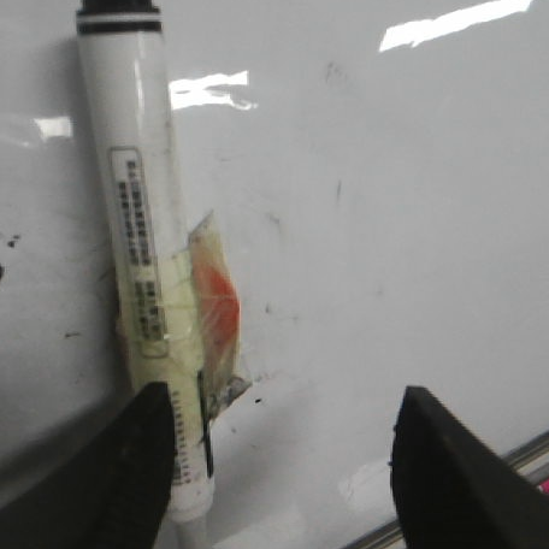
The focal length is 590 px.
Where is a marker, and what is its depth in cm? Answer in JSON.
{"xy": [118, 23], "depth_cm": 9.6}
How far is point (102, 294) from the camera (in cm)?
13.0
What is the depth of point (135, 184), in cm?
10.4
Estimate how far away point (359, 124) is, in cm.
14.7
